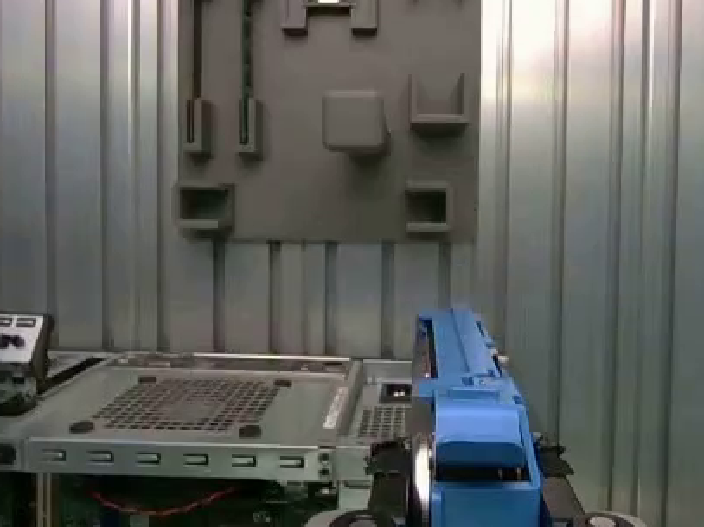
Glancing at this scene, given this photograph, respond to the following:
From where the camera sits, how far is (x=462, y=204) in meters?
0.468

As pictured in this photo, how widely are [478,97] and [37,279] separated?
1.104 feet

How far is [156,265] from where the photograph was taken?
1.631 ft

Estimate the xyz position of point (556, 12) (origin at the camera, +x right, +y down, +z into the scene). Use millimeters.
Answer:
(141, -174, 452)

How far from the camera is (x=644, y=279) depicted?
465 mm

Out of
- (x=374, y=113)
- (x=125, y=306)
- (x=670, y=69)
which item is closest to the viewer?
(x=374, y=113)

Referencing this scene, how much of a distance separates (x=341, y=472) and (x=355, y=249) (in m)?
0.165

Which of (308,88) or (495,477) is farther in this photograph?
(308,88)

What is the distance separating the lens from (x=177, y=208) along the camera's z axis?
471 mm

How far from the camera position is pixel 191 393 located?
442 millimetres

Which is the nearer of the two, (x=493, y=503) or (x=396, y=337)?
(x=493, y=503)

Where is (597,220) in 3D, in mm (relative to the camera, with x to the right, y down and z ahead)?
(172, -30, 464)

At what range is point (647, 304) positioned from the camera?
0.466 meters

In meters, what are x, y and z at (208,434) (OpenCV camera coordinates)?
(-0.077, 0.092, 0.386)

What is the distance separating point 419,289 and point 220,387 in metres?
0.147

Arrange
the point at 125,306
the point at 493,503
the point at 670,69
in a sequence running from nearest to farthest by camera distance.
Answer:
the point at 493,503
the point at 670,69
the point at 125,306

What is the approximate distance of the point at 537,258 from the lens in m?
0.471

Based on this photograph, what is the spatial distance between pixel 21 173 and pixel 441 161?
295mm

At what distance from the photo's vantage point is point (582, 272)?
0.469 meters

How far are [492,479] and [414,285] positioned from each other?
349mm

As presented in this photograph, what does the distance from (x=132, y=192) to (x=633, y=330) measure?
36.6 centimetres

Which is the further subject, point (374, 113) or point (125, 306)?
point (125, 306)

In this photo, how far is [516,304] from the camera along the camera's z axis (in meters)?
0.475
